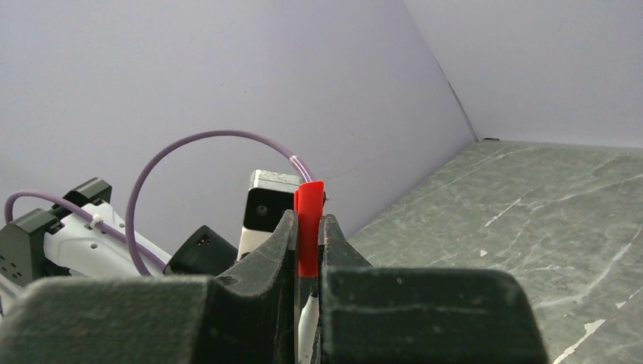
The camera sees the spot at pixel (372, 32) at a depth of 759 mm.
The picture puts the spot at pixel (219, 121) at a depth of 705 mm.
The distance between the camera and the spot at pixel (296, 329) comes out to 124 mm.
Between the spot at pixel (60, 336) and the spot at pixel (357, 256), the object deeper in the scene is the spot at pixel (357, 256).
From the viewpoint of this photo, the spot at pixel (268, 250) is 98 mm away.
The camera is separated from the spot at pixel (440, 162) by 857 mm.
The estimated distance from the spot at pixel (296, 329) to the spot at pixel (60, 336) is 103 mm.
